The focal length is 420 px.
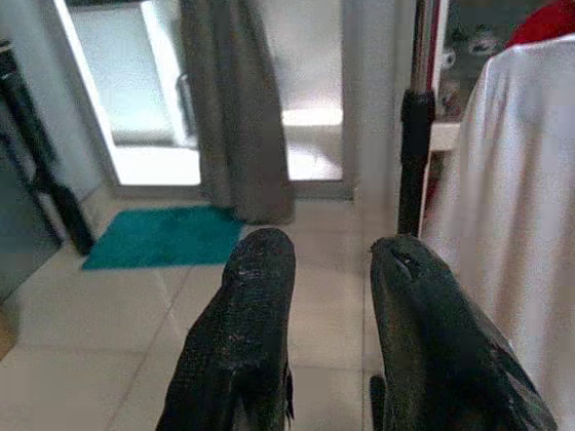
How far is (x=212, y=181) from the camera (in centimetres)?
128.9

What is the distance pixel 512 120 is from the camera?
29.5cm

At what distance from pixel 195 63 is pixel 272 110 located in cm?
23.3

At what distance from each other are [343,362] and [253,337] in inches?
38.86

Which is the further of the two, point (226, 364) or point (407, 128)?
point (407, 128)

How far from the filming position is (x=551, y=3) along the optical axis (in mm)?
404

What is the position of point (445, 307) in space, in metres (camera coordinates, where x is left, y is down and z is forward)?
(-0.025, 0.015, 0.066)

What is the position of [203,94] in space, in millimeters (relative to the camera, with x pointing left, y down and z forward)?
(225, -326, 1129)

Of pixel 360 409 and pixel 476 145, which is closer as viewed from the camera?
pixel 476 145

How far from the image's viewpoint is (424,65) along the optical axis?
370mm

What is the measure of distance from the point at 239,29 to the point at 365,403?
3.037 ft

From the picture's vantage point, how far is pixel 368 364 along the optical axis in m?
0.970

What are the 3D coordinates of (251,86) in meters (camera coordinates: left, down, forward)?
(0.095, -0.338, 1.095)

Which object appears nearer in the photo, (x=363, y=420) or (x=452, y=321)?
(x=452, y=321)

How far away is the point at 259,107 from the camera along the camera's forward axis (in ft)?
3.698

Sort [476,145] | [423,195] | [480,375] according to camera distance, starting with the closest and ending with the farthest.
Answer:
[480,375] < [476,145] < [423,195]

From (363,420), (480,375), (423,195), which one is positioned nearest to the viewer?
(480,375)

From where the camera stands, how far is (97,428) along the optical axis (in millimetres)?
901

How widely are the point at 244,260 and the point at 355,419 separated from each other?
0.910m

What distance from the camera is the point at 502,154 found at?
0.306 m

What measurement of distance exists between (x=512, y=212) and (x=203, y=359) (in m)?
0.313

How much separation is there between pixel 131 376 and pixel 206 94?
74.0cm

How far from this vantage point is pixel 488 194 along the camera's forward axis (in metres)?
0.325
